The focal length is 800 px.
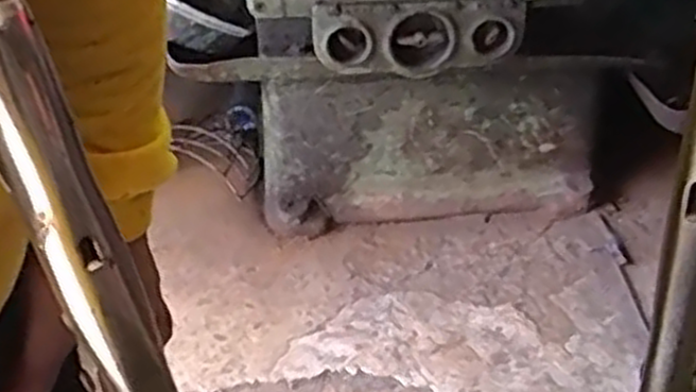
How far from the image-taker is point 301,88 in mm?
1448

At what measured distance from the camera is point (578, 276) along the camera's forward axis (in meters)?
1.462

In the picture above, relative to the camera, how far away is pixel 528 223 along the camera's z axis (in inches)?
61.40

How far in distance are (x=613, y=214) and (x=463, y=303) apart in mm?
395

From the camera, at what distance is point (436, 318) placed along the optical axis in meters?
1.412

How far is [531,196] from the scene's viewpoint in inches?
62.01

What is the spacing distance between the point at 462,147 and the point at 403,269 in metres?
0.262

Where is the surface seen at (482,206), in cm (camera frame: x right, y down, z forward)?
(27.4, 2.0, 159.5)

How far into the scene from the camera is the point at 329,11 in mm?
1249

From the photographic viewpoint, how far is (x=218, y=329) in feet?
4.621

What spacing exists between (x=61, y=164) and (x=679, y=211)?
0.139m

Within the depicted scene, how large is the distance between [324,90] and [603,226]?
605 mm

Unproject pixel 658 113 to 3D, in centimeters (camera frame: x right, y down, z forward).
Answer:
(58.6, -15.5, 144.5)

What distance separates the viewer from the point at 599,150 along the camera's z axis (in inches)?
63.58

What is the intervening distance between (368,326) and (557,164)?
51.4 cm

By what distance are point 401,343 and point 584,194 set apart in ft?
1.617

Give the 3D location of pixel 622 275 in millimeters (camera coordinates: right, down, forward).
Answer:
(512, 147, 1453)

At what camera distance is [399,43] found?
4.239ft
